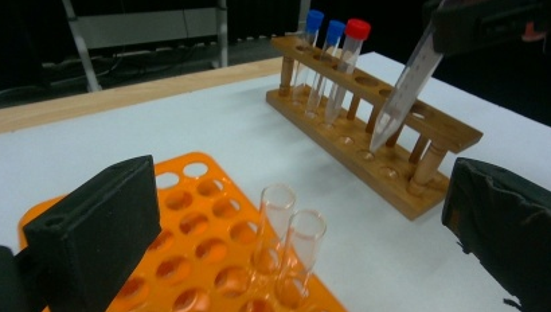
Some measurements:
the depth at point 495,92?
31.1 inches

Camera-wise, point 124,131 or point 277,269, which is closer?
point 277,269

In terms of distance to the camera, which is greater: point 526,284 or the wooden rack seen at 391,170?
the wooden rack seen at 391,170

